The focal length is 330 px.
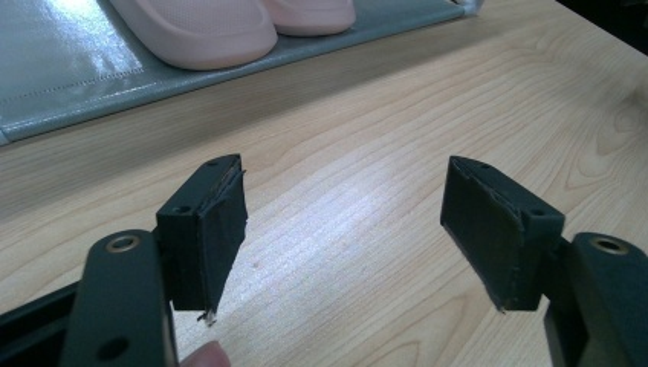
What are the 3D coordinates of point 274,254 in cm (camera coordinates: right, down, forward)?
(-2.5, 3.6, 16.7)

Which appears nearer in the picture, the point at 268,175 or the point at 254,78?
the point at 268,175

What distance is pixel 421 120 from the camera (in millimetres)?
255

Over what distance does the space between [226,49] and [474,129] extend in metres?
0.194

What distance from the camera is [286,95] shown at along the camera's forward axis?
236 mm

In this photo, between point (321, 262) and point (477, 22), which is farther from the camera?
point (477, 22)

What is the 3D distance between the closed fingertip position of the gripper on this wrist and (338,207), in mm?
81

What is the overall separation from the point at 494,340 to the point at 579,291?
4.91 inches

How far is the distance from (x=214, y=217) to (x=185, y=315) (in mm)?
87

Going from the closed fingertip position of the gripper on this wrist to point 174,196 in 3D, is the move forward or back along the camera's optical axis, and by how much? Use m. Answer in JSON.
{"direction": "back", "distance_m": 0.033}

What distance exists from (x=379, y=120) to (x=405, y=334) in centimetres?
14.6

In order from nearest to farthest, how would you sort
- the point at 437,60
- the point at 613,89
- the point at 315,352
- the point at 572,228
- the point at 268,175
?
the point at 315,352, the point at 268,175, the point at 572,228, the point at 437,60, the point at 613,89

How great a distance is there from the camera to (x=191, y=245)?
0.234ft

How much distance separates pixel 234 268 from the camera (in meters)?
0.158

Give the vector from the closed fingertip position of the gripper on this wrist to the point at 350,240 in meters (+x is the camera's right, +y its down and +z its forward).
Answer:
(0.005, 0.029, 0.069)

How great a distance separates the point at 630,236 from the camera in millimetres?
233

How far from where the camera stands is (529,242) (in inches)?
2.93

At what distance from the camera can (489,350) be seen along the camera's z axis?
16.2cm

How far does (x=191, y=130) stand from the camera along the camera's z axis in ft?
0.653

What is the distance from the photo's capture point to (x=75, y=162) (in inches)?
6.71

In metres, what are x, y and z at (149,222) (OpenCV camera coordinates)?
(-0.085, 0.019, 0.161)

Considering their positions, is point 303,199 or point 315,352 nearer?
point 315,352

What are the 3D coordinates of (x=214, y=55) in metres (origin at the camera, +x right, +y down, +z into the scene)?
(-0.068, -0.079, 0.205)

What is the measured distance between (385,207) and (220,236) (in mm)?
132

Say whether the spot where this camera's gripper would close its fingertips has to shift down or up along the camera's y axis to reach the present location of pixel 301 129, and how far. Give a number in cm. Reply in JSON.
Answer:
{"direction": "up", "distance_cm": 3.8}

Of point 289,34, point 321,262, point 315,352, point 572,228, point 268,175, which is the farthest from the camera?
point 289,34

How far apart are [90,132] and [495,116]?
0.294m
